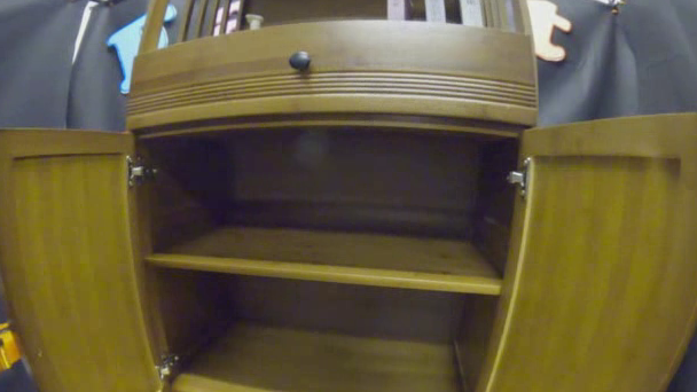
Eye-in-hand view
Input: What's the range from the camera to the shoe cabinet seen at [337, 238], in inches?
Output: 26.7 in
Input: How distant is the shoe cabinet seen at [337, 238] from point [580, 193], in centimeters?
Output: 47.0 cm
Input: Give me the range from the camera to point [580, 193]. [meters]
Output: 0.279 m
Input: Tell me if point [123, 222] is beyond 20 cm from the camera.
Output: yes
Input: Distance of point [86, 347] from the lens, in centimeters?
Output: 36.0 cm
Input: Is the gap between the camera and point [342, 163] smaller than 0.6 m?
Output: no
